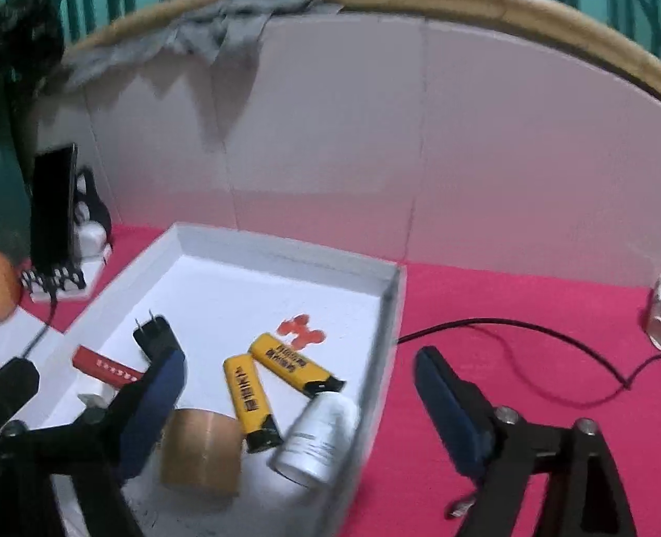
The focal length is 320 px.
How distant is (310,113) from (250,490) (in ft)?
1.010

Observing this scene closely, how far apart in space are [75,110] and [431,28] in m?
0.428

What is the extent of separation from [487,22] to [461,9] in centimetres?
2.8

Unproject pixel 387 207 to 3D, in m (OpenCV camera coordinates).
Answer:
(0.058, -0.062, 0.320)

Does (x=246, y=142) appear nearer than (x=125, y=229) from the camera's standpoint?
Yes

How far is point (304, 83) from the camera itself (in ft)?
0.829

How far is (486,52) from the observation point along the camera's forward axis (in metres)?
0.205

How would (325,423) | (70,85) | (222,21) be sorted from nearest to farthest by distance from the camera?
(325,423) → (222,21) → (70,85)

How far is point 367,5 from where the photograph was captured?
0.726 ft

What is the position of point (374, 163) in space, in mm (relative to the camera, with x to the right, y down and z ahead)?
(43, -99, 293)

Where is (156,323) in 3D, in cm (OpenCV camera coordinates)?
(-13.2, 4.3, 21.8)

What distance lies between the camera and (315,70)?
244mm

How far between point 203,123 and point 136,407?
0.981 feet

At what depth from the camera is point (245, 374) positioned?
8.83 inches

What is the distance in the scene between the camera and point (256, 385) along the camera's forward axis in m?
0.220

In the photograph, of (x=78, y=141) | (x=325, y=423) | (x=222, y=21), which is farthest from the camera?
(x=78, y=141)

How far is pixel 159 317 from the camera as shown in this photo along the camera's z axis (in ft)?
0.731

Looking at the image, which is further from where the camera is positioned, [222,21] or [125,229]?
[125,229]

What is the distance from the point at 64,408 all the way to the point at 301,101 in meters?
0.354

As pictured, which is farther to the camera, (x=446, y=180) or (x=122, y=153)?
(x=122, y=153)

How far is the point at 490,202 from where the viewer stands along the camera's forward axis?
11.56 inches

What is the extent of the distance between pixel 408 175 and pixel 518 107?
0.428 ft

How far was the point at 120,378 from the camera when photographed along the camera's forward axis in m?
0.194
